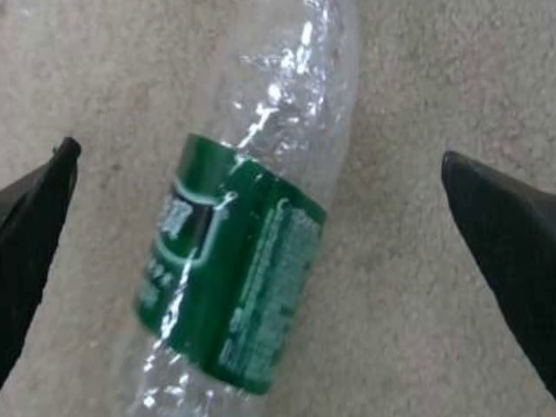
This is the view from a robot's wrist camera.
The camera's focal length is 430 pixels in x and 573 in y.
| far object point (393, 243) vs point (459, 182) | Point (393, 243). |
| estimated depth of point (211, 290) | 5 inches. |
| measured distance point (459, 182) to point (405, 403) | 3 inches. |
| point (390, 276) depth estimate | 6 inches. |
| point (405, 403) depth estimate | 6 inches. |
